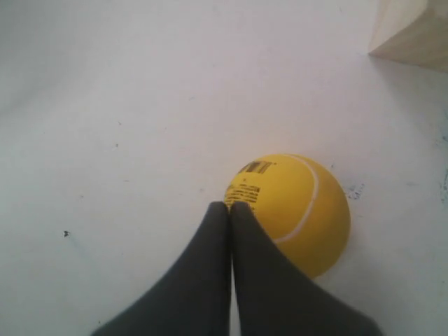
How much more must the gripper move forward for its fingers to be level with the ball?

0.017 m

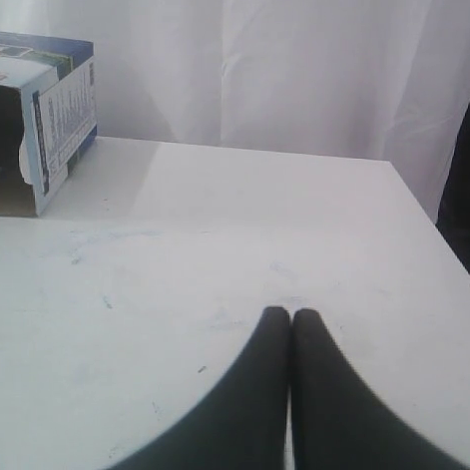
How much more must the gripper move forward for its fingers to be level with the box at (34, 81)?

0.378 m

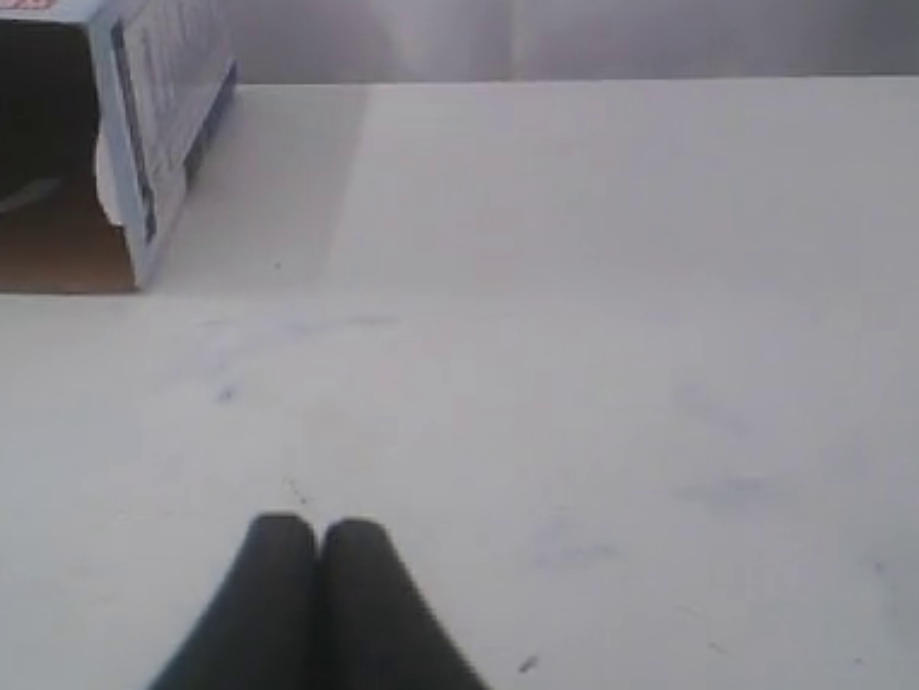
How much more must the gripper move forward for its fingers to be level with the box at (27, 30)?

0.387 m

